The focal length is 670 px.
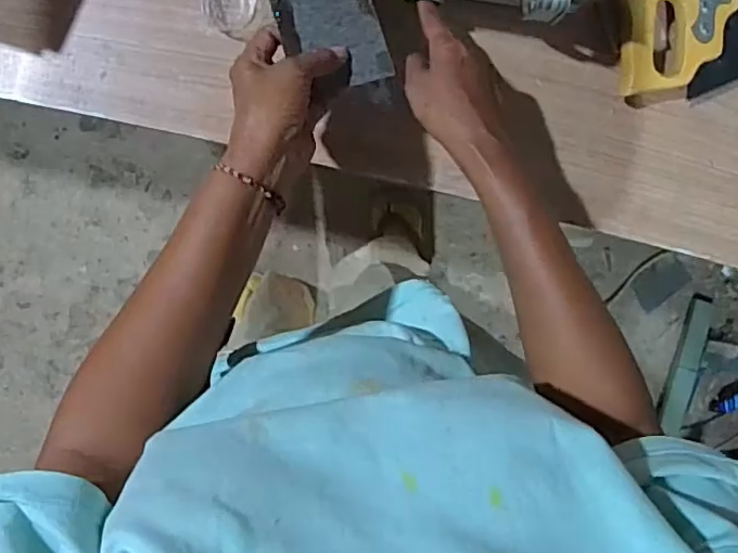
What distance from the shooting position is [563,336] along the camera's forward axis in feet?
1.287

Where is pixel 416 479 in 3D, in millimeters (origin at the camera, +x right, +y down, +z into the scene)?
(22, 87, 278)

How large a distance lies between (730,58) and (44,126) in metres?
1.202

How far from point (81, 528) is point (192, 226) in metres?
0.181

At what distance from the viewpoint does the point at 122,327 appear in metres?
0.349

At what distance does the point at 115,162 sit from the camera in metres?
1.237

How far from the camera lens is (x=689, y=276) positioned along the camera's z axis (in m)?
1.416

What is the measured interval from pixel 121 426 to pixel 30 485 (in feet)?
0.273

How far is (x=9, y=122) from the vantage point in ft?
3.925

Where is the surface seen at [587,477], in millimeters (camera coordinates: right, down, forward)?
(97, 89, 275)

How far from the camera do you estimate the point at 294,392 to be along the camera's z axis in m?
0.355

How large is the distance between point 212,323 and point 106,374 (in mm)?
67

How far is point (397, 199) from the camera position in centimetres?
126.7

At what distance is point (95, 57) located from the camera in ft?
1.653

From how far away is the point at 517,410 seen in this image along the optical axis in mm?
304

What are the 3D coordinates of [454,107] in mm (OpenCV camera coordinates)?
(58, -111, 430)
